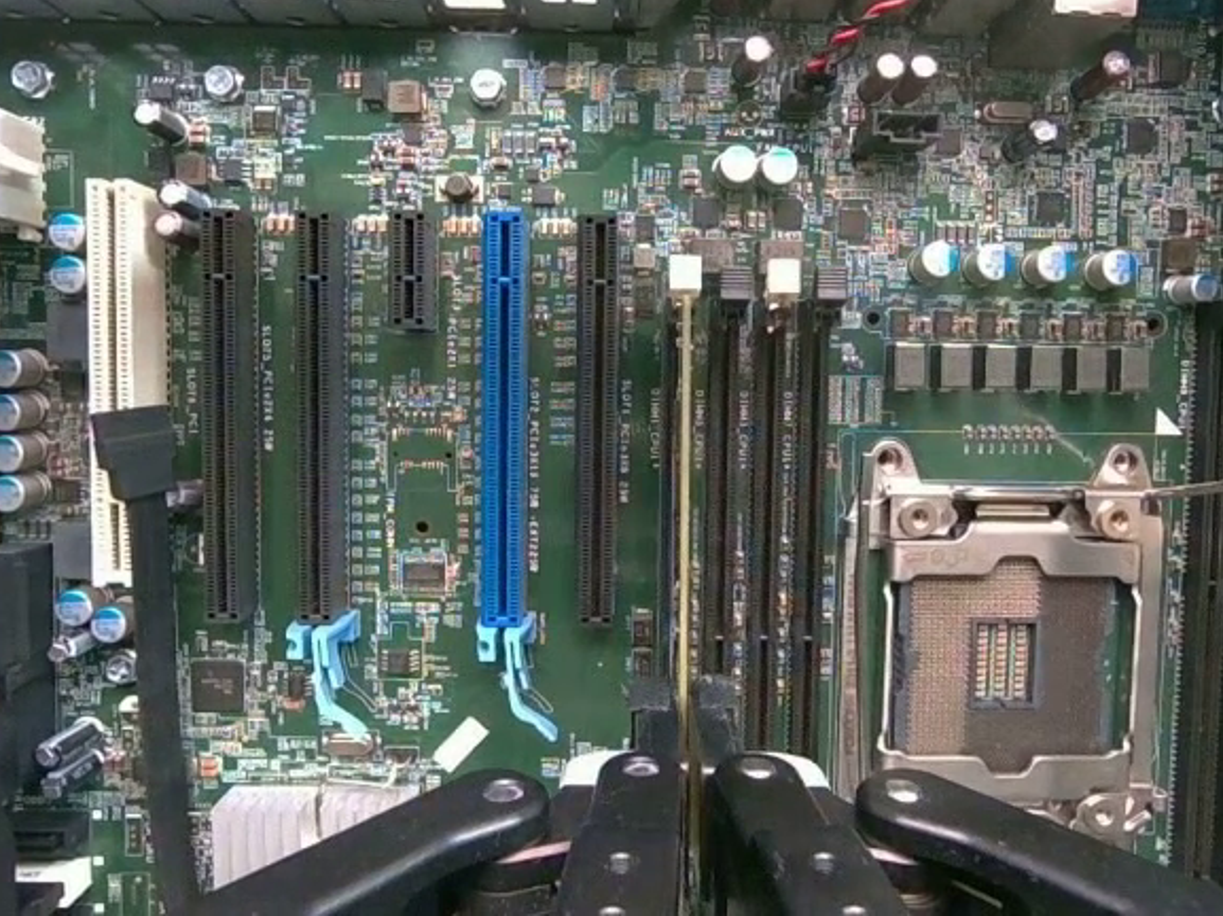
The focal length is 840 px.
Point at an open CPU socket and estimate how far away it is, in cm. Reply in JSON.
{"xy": [1005, 630], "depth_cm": 19.4}
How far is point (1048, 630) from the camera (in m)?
0.194
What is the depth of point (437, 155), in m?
0.188
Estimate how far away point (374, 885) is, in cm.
7.7
